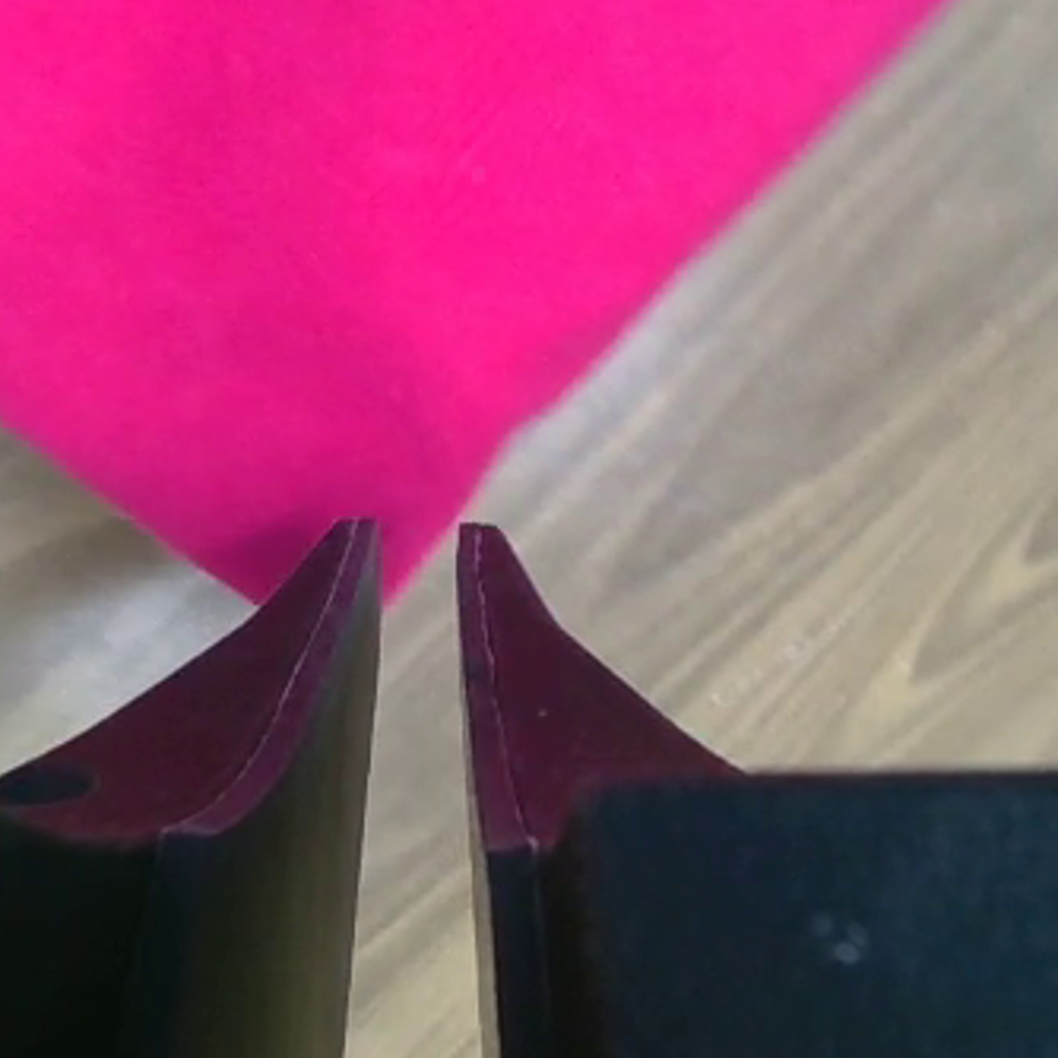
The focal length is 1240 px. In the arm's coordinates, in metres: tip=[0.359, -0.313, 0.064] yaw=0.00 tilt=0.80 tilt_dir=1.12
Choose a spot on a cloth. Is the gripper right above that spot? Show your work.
Cloth: at (245, 26)
Spot straight below the gripper: (373, 518)
Error right in the picture ~ -0.015 m
Error up in the picture ~ 0.062 m
Picture right, in the arm's axes = (cos(yaw), sin(yaw)) = (cos(0.00), sin(0.00)) = (1.000, 0.000)
Picture up, in the arm's axes = (-sin(yaw), cos(yaw)) = (0.000, 1.000)
Move = error right * picture right + error up * picture up = -0.015 * (1.000, 0.000) + 0.062 * (0.000, 1.000) = (-0.015, 0.062) m
Target = tip + move = (0.359, -0.313) + (-0.015, 0.062) = (0.344, -0.251) m
Distance to move = sqrt((-0.015)**2 + 0.062**2) = 0.064 m
Lined up (within 0.02 m)? 0.064 >= 0.02, so no
